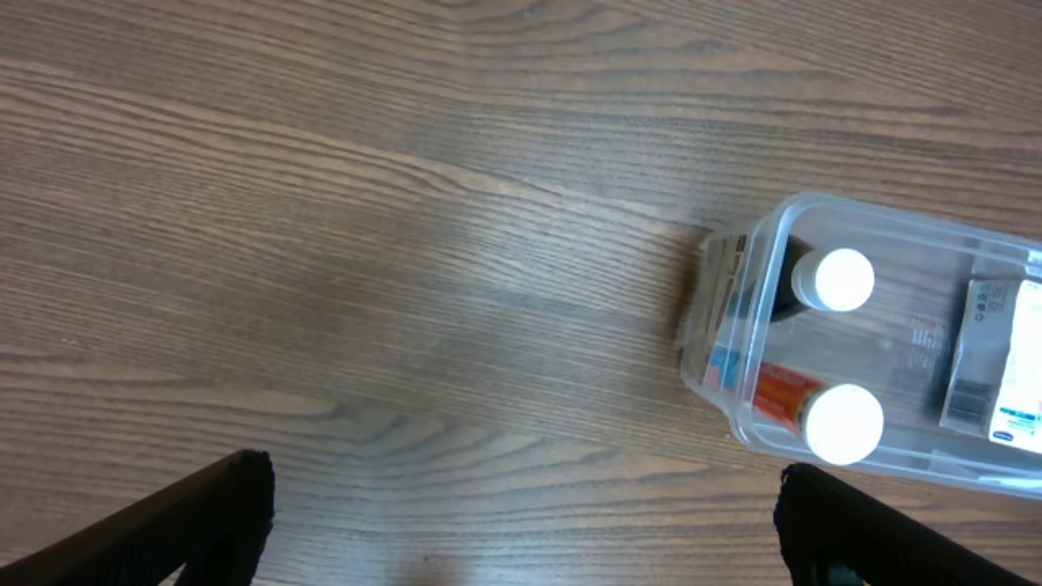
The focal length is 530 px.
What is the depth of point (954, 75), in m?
0.37
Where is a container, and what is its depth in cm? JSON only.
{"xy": [876, 347], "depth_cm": 37.4}
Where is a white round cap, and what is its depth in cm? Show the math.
Location: (840, 425)
Edges: (814, 453), (872, 395)
Span in pixels = √((872 - 814)² + (453 - 395)²) = 82 px
Real span ≈ 3.4 cm
Depth = focal length × real span / span in pixels = 530 × 3.4 / 82 = 22.0 cm
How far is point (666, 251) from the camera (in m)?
0.35
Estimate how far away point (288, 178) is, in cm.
31.8
